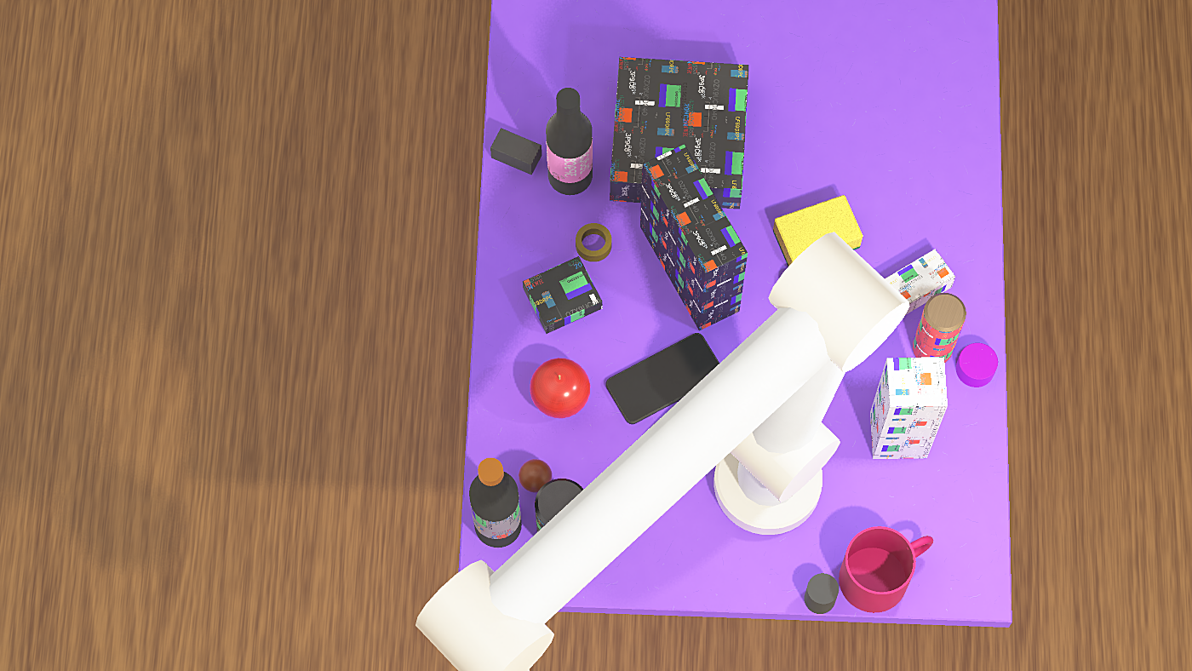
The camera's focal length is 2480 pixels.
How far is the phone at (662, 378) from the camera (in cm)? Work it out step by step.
True span ≈ 14.4 cm
Edges: (616, 404), (713, 352)
Span in pixels = √((713 − 616)² + (404 − 352)²) = 110 px
Distance from the camera = focal length × true span / span in pixels = 2480 × 14.4 / 110 = 324.7 cm
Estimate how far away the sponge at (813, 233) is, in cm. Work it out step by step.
True span ≈ 10.5 cm
Edges: (779, 245), (854, 220)
Span in pixels = √((854 − 779)² + (245 − 220)²) = 79 px
Distance from the camera = focal length × true span / span in pixels = 2480 × 10.5 / 79 = 329.6 cm
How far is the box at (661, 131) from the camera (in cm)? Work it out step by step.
True span ≈ 17.2 cm
Edges: (614, 128), (744, 137)
Span in pixels = √((744 − 614)² + (137 − 128)²) = 130 px
Distance from the camera = focal length × true span / span in pixels = 2480 × 17.2 / 130 = 328.1 cm
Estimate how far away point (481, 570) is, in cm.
272.5
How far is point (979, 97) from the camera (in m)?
3.370
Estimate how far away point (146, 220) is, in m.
4.307
